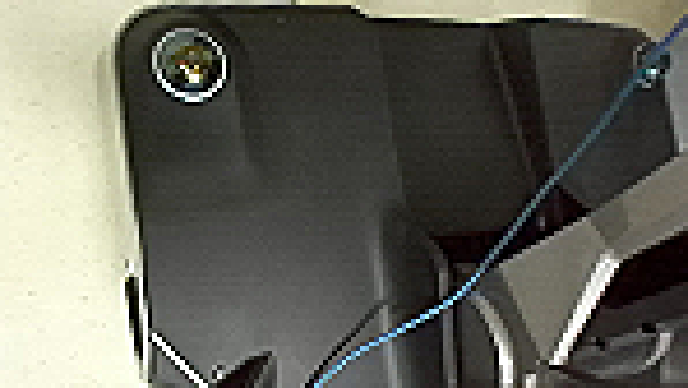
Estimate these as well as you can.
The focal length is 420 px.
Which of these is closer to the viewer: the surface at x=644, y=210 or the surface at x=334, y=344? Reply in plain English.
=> I'd say the surface at x=644, y=210.
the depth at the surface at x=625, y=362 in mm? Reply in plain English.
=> Around 342 millimeters.
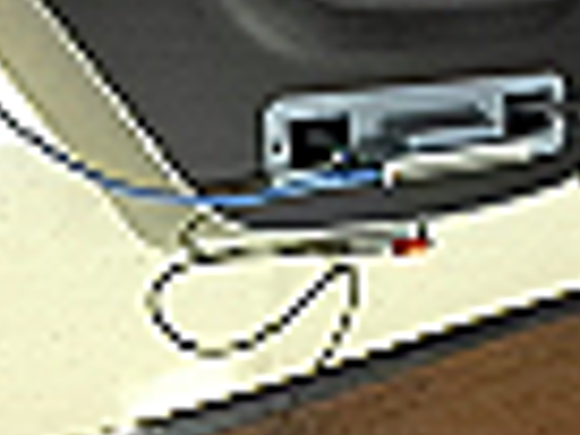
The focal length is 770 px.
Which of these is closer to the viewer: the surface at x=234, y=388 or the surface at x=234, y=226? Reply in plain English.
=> I'd say the surface at x=234, y=226.
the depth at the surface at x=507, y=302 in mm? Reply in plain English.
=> Around 1066 millimeters.
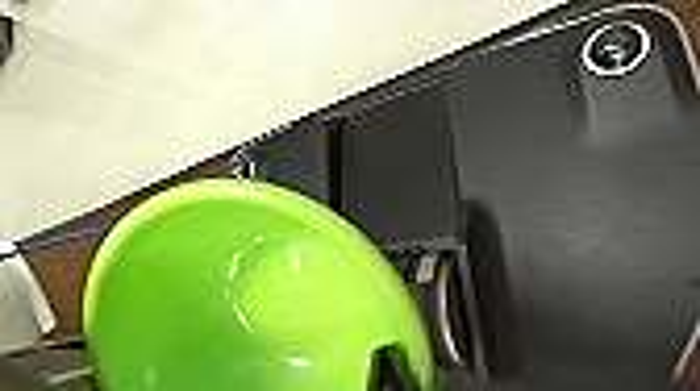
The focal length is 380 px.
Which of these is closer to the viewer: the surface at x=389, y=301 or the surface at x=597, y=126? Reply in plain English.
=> I'd say the surface at x=389, y=301.
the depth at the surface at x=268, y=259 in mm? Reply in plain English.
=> Around 159 millimeters.
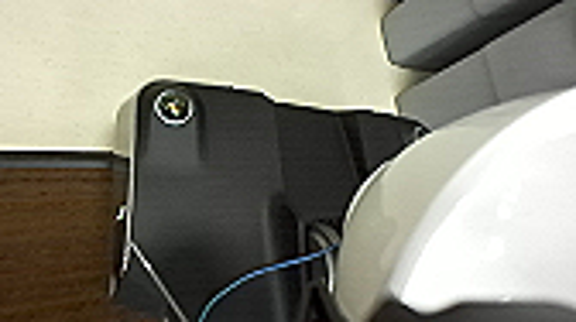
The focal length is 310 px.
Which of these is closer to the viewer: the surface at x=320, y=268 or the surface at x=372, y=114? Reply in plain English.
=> I'd say the surface at x=320, y=268.
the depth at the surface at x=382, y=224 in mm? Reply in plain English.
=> Around 174 millimeters.
